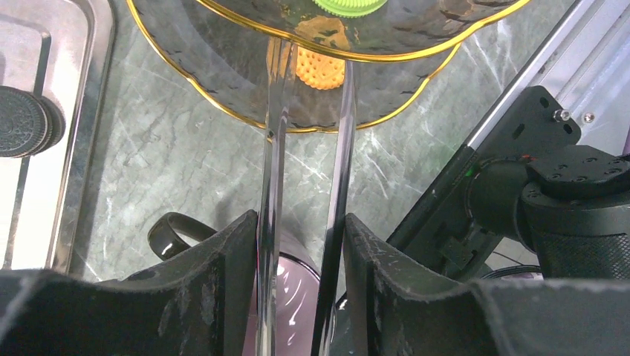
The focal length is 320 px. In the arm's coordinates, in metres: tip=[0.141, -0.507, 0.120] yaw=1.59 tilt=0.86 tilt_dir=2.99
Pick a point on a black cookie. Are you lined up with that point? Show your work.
Black cookie: pixel (18, 122)
Spot straight below the gripper: (280, 195)
Offset right in the image ≈ -0.172 m
Offset up in the image ≈ 0.050 m
Image right, in the arm's axes = (cos(yaw), sin(yaw)) = (cos(1.59), sin(1.59)) = (-0.019, 1.000)
Image up, in the arm's axes = (-sin(yaw), cos(yaw)) = (-1.000, -0.019)
Move = offset right × image right + offset up × image up = -0.172 × (-0.019, 1.000) + 0.050 × (-1.000, -0.019) = (-0.047, -0.173) m
Goal = tip + move = (0.141, -0.507) + (-0.047, -0.173) = (0.094, -0.680) m
Length of the move = √((-0.047)² + (-0.173)²) = 0.179 m
Lined up (within 0.02 m)? 0.179 ≥ 0.02, so no
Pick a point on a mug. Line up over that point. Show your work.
Mug: pixel (293, 293)
Spot straight below the gripper: (280, 195)
Offset right in the image ≈ 0.000 m
Offset up in the image ≈ -0.048 m
Image right, in the arm's axes = (cos(yaw), sin(yaw)) = (cos(1.59), sin(1.59)) = (-0.019, 1.000)
Image up, in the arm's axes = (-sin(yaw), cos(yaw)) = (-1.000, -0.019)
Move = offset right × image right + offset up × image up = 0.000 × (-0.019, 1.000) + (-0.048) × (-1.000, -0.019) = (0.048, 0.001) m
Goal = tip + move = (0.141, -0.507) + (0.048, 0.001) = (0.189, -0.506) m
Length of the move = √(0.048² + 0.001²) = 0.048 m
Lined up to begin with (within 0.02 m)? 0.048 ≥ 0.02, so no
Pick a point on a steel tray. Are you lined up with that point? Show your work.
Steel tray: pixel (70, 111)
Spot straight below the gripper: (280, 195)
Offset right in the image ≈ -0.148 m
Offset up in the image ≈ 0.060 m
Image right, in the arm's axes = (cos(yaw), sin(yaw)) = (cos(1.59), sin(1.59)) = (-0.019, 1.000)
Image up, in the arm's axes = (-sin(yaw), cos(yaw)) = (-1.000, -0.019)
Move = offset right × image right + offset up × image up = -0.148 × (-0.019, 1.000) + 0.060 × (-1.000, -0.019) = (-0.057, -0.149) m
Goal = tip + move = (0.141, -0.507) + (-0.057, -0.149) = (0.084, -0.656) m
Length of the move = √((-0.057)² + (-0.149)²) = 0.160 m
Lined up (within 0.02 m)? 0.160 ≥ 0.02, so no
